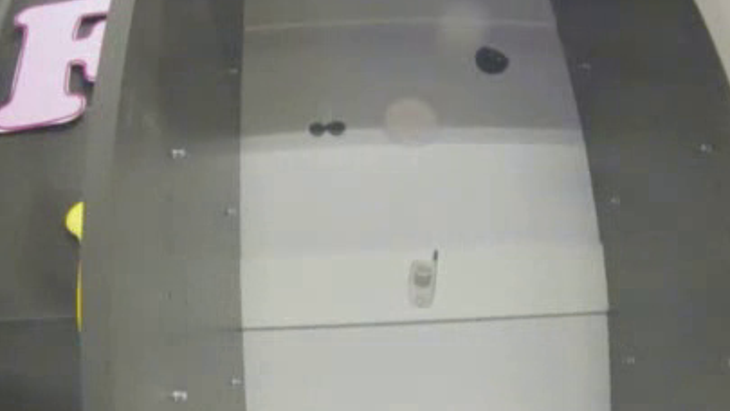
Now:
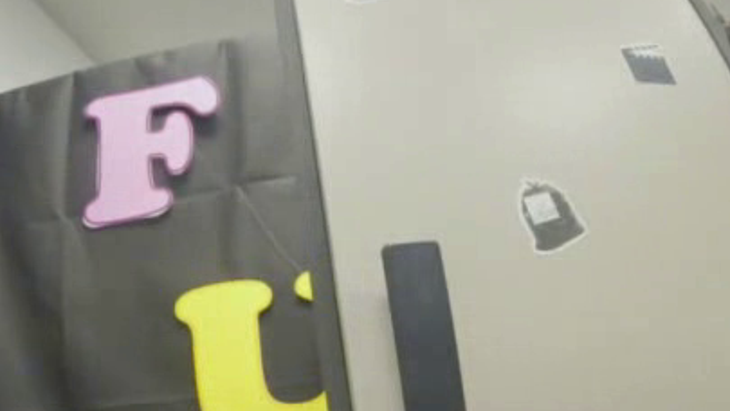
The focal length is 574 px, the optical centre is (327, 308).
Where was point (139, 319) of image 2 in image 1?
[29, 231]
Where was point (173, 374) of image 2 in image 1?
[54, 290]
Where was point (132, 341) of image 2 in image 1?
[18, 253]
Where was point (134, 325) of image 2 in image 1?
[22, 236]
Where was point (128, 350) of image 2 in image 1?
[13, 263]
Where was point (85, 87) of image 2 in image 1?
out of view
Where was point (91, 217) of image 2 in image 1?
out of view
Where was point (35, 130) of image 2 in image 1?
out of view
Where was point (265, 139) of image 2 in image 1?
hidden
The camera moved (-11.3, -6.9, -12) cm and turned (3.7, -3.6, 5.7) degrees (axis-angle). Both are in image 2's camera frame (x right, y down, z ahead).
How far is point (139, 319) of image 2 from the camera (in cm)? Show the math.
Same point in image 1: (29, 231)
Lens distortion: too large to triangulate
Estimated depth ≈ 103.5 cm
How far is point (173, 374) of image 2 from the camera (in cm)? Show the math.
Same point in image 1: (54, 290)
Lens distortion: too large to triangulate
Estimated depth ≈ 101.0 cm
